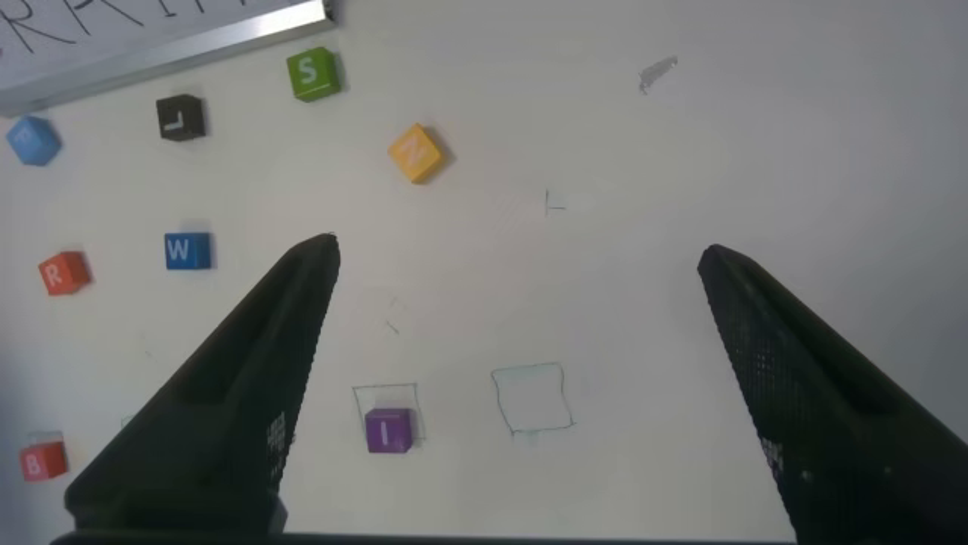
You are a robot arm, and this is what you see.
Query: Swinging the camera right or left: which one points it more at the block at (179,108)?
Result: left
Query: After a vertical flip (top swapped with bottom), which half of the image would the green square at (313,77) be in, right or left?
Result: left
